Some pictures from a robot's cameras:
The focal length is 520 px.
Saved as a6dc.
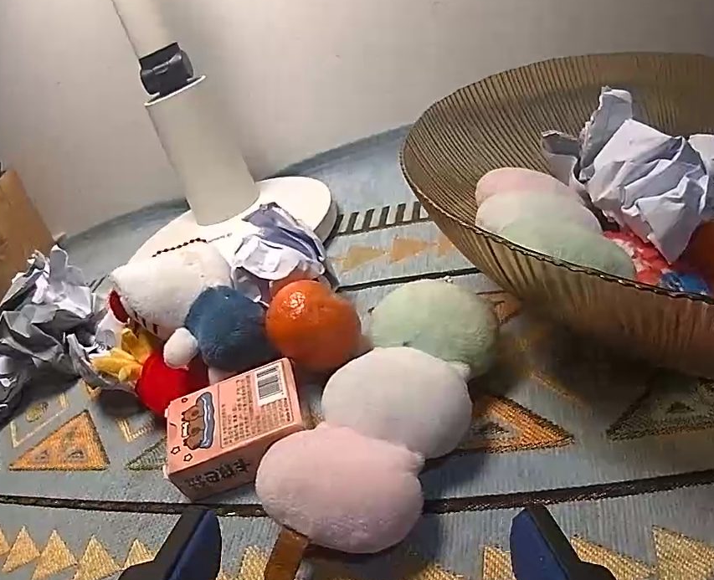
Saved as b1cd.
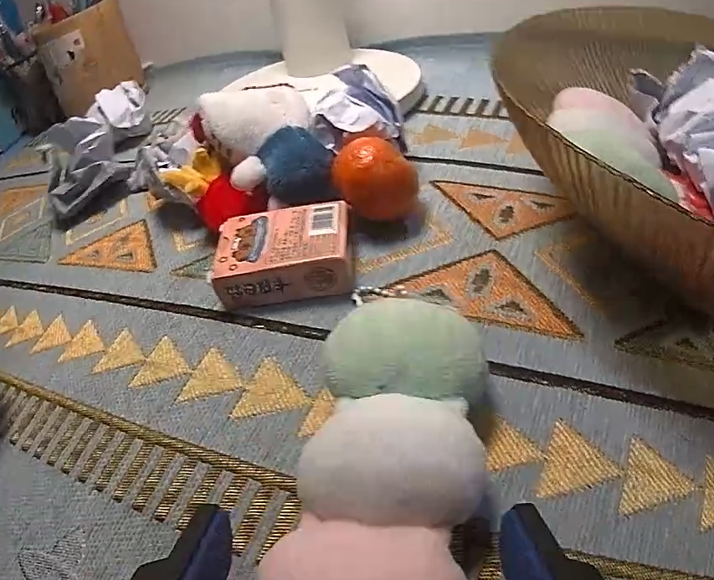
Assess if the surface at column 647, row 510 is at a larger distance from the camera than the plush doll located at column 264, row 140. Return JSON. {"answer": false}
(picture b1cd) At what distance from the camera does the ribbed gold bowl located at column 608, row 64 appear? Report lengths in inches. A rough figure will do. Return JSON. {"answer_in": 10}
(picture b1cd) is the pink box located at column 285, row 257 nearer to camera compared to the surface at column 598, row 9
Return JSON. {"answer": true}
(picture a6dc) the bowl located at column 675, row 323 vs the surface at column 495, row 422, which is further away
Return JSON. {"answer": "surface at column 495, row 422"}
